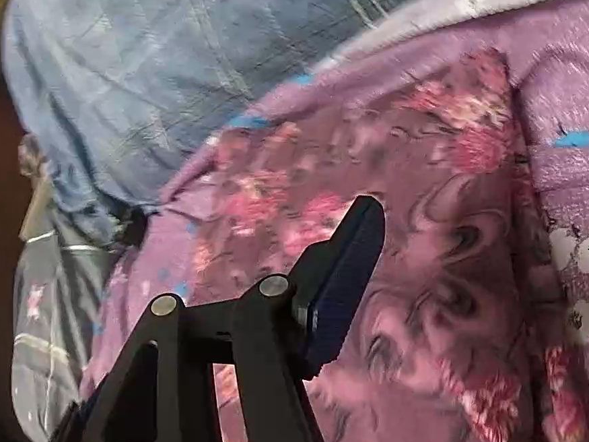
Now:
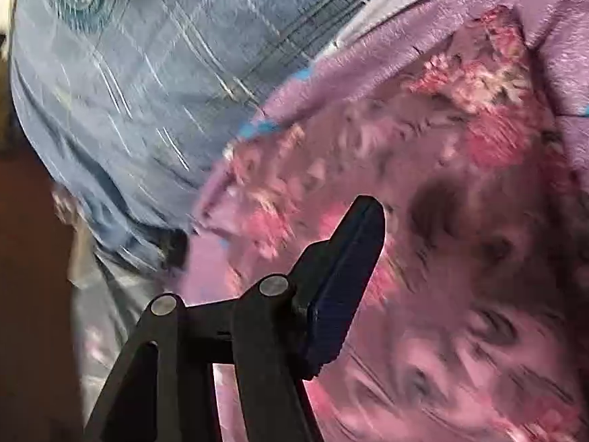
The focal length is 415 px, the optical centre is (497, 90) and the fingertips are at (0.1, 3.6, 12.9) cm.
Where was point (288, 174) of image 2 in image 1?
[275, 164]
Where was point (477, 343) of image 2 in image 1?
[440, 312]
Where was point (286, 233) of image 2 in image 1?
[268, 216]
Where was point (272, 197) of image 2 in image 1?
[257, 183]
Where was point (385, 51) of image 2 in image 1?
[382, 72]
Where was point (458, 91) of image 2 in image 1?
[448, 111]
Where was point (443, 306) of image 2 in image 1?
[414, 277]
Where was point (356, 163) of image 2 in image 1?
[348, 159]
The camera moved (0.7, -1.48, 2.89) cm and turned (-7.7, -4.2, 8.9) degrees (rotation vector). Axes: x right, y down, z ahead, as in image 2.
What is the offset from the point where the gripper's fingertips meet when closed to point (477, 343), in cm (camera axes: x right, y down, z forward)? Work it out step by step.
In image 1: (440, 312)
Lens distortion: too large to triangulate
Depth by eye ~ 11.1 cm
Right of the camera ~ -0.6 cm
Down from the camera ~ 7.8 cm
Offset = (right, down, depth) - fingertips = (-0.6, 7.8, 11.1) - (0.1, 3.6, 12.9) = (-0.7, 4.2, -1.8) cm
Between the fingers? no
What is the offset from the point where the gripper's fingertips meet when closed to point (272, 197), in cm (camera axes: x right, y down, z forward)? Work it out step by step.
In image 1: (257, 183)
Lens distortion: too large to triangulate
Depth by eye ~ 21.5 cm
Right of the camera ~ -13.4 cm
Down from the camera ~ 6.4 cm
Offset = (right, down, depth) - fingertips = (-13.4, 6.4, 21.5) - (0.1, 3.6, 12.9) = (-13.5, 2.8, 8.6) cm
Between the fingers? no
